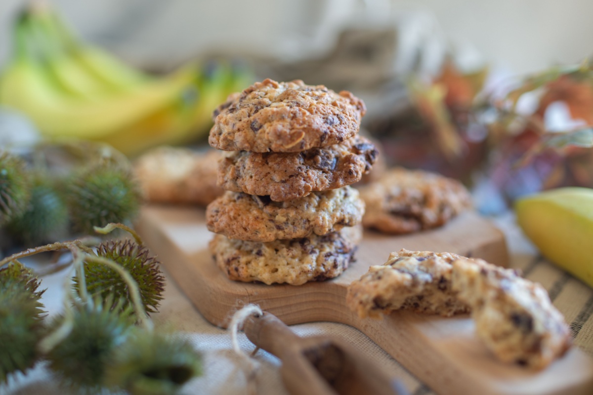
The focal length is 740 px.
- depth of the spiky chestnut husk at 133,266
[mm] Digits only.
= 312
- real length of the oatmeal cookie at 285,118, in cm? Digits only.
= 6
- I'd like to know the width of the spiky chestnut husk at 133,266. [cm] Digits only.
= 4
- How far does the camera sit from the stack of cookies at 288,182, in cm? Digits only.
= 31
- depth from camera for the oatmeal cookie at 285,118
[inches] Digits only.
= 12
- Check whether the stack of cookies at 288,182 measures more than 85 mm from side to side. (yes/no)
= no
